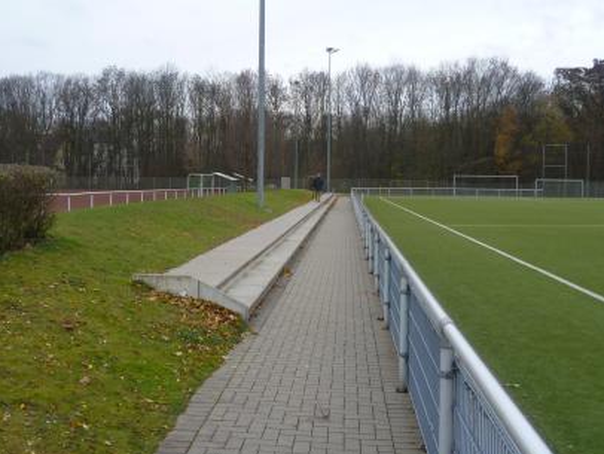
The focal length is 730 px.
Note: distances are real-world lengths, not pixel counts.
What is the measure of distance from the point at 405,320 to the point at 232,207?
23.9 m

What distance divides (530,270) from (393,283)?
7860 mm

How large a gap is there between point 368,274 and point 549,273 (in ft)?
12.0

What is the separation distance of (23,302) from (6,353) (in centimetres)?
140

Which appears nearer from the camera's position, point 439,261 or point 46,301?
point 46,301

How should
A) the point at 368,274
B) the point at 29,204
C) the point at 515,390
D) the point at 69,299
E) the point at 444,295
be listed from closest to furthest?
1. the point at 515,390
2. the point at 69,299
3. the point at 29,204
4. the point at 444,295
5. the point at 368,274

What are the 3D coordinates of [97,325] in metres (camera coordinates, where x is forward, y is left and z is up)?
(7.50, 2.10, -1.01)

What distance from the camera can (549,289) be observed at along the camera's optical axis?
1271 centimetres

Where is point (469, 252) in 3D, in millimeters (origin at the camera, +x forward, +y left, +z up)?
(19289, -4370, -653)

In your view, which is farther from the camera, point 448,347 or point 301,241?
point 301,241

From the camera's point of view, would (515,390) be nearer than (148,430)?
No

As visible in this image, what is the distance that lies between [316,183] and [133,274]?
4321 centimetres

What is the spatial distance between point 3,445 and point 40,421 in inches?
18.4

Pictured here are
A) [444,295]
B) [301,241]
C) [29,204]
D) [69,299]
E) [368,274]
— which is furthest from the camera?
[301,241]

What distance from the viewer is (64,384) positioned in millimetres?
5804

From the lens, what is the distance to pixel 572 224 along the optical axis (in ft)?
103

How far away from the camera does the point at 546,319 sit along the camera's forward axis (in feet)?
32.8

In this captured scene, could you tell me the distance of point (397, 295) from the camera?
7.96m

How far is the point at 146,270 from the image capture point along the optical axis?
11.4 metres

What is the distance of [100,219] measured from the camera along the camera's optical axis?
15682mm

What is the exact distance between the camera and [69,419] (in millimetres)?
5219

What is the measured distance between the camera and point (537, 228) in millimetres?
29029

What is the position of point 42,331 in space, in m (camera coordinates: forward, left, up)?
(6.77, 2.42, -0.97)
